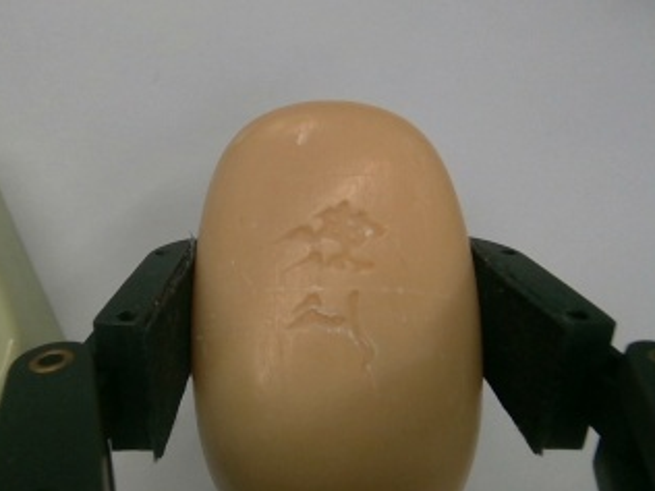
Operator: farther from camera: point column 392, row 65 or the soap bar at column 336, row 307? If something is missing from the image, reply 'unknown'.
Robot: Point column 392, row 65.
